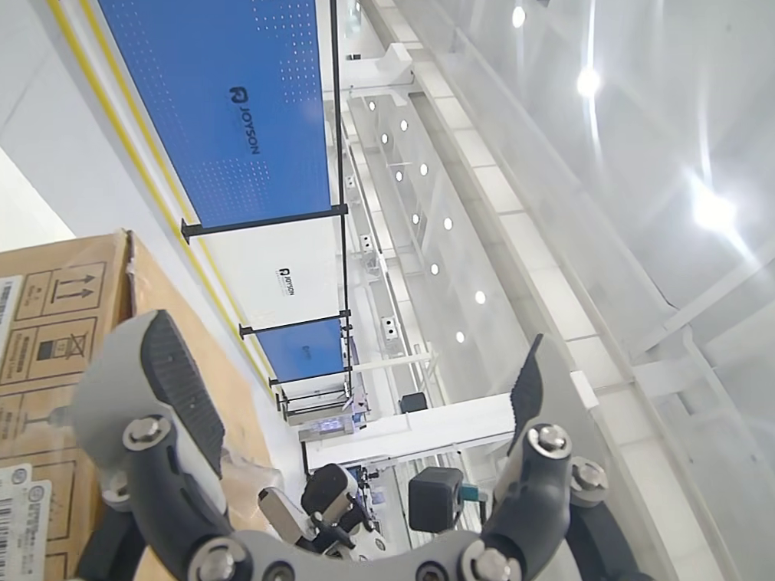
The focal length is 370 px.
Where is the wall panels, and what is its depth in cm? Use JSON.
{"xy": [218, 70], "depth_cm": 177.0}
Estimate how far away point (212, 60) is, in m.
1.729
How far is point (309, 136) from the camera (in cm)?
216.0
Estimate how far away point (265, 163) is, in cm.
224.7
